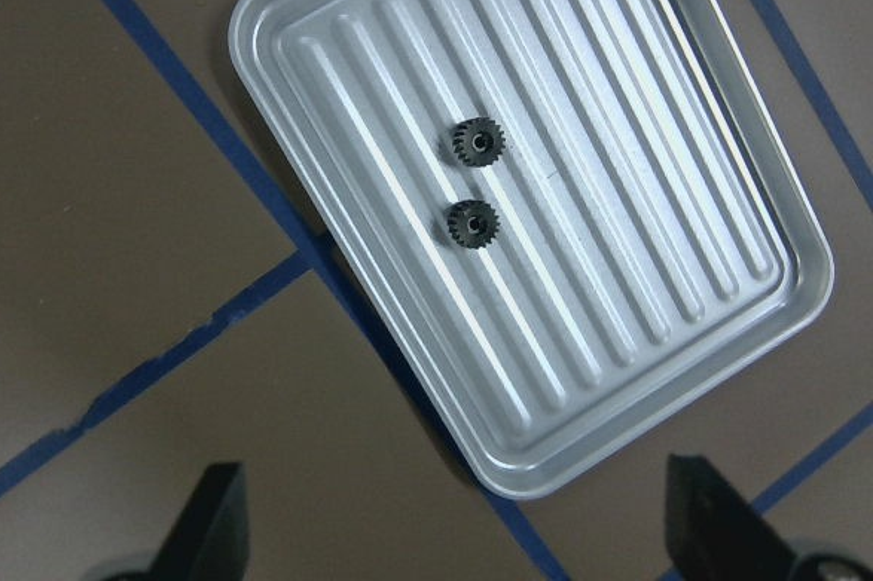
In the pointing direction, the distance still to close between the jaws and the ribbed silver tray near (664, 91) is 17.0 centimeters.
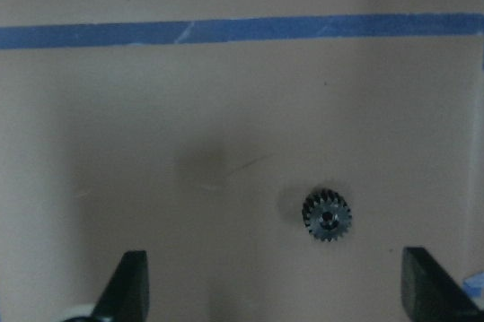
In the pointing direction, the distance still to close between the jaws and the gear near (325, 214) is 3.7 centimeters.
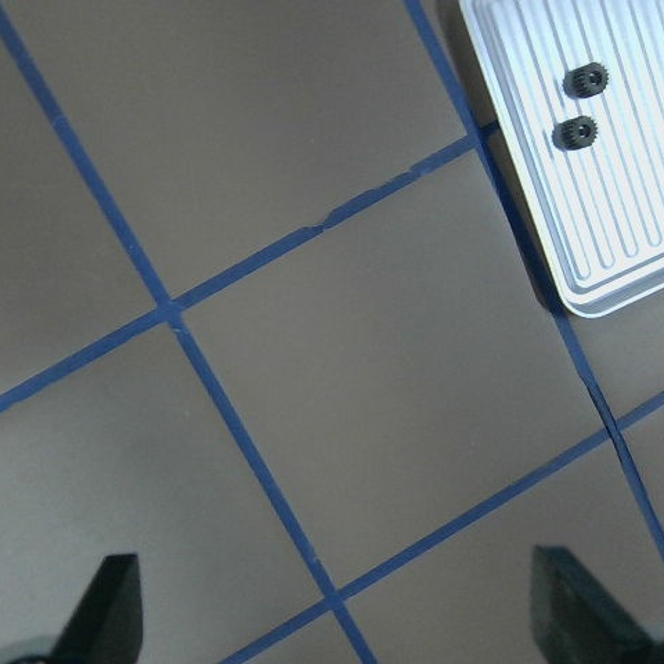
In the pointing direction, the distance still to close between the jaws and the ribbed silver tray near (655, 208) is 31.8 centimeters.
